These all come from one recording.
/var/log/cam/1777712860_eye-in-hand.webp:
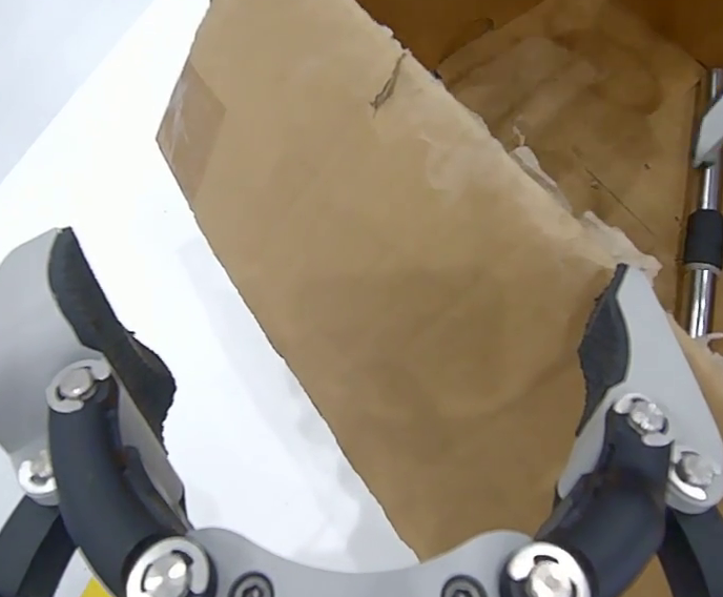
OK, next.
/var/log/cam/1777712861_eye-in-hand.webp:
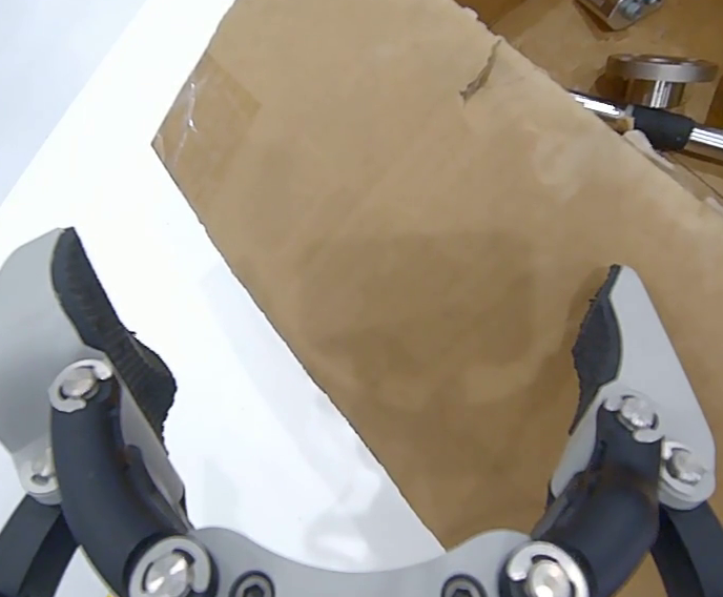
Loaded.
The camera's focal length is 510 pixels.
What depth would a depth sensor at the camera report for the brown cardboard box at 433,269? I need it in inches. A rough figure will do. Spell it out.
Five inches
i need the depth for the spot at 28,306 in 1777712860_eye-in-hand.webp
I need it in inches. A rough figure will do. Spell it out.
Three inches
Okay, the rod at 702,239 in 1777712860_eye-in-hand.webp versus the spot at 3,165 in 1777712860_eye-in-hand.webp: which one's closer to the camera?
The rod at 702,239 in 1777712860_eye-in-hand.webp
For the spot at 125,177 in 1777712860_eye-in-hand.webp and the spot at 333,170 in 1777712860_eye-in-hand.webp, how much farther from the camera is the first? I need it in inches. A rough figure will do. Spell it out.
Six inches
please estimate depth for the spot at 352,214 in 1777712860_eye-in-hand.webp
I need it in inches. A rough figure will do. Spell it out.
Seven inches
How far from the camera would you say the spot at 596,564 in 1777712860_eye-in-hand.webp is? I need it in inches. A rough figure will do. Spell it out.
Three inches
